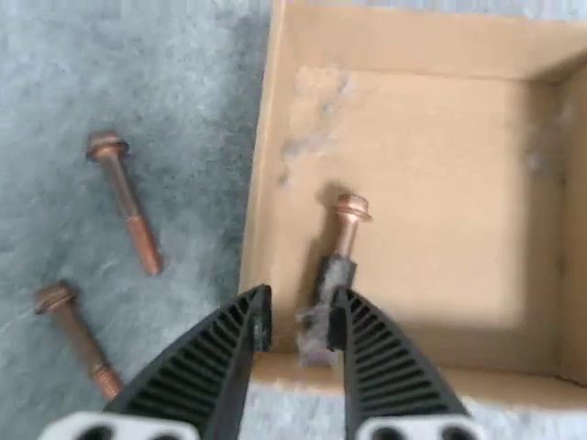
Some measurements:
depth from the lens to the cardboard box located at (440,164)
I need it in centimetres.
Roughly 21.5 centimetres
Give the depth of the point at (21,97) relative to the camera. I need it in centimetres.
Roughly 22.9 centimetres
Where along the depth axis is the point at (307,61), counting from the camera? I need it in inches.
Roughly 8.6 inches
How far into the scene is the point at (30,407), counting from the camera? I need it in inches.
Roughly 8.0 inches
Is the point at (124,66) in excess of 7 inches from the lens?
Yep
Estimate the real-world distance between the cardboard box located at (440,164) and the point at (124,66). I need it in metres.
Roughly 0.180 metres
